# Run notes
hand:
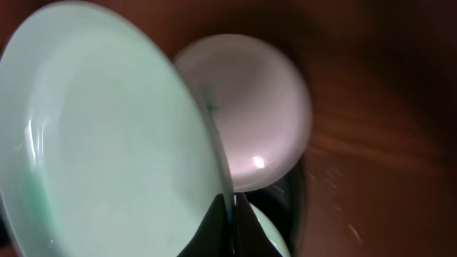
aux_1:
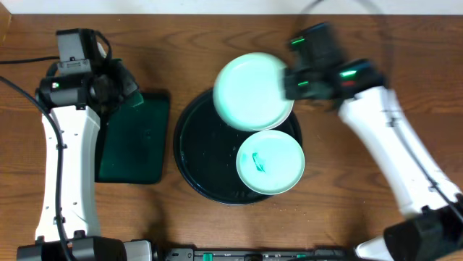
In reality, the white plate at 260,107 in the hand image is thirteen centimetres wide.
